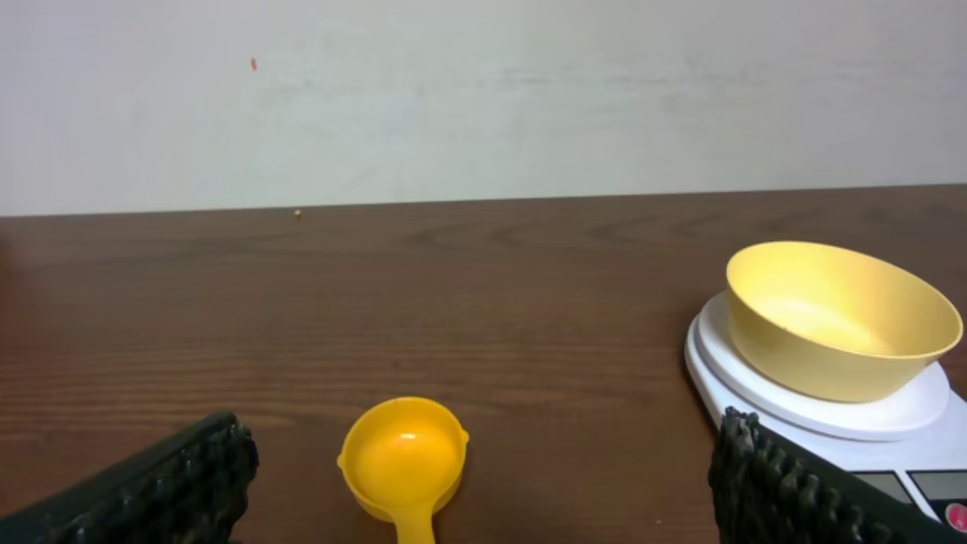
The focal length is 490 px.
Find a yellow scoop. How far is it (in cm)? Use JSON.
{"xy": [404, 448], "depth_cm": 28.2}
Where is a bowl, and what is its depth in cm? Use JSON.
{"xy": [840, 324], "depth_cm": 32.3}
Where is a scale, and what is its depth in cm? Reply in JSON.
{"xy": [892, 438], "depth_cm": 26.5}
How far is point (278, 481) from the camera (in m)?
0.28
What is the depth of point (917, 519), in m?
0.06
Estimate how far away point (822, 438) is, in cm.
26.9
